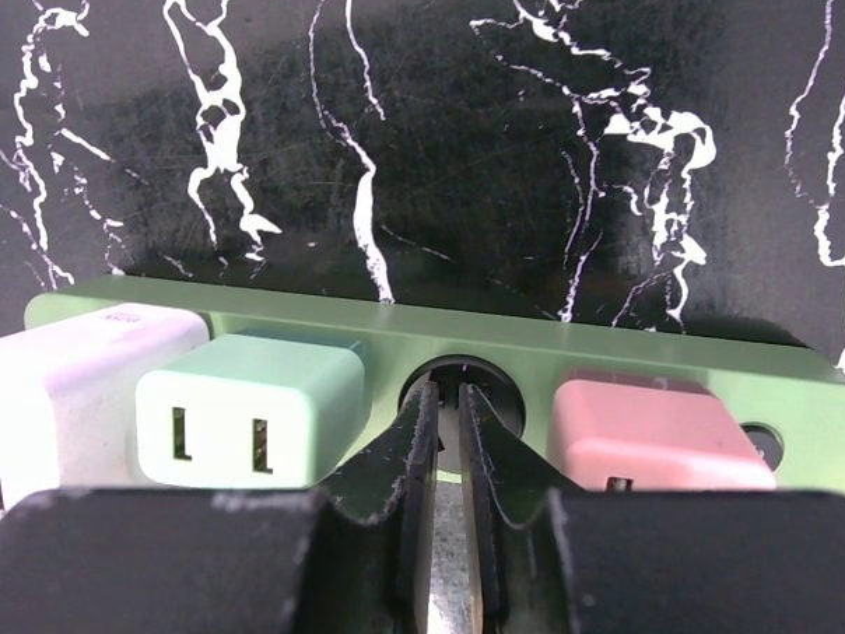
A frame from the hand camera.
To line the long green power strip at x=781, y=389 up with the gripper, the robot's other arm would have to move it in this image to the left.
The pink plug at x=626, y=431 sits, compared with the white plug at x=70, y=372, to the right in the photo.
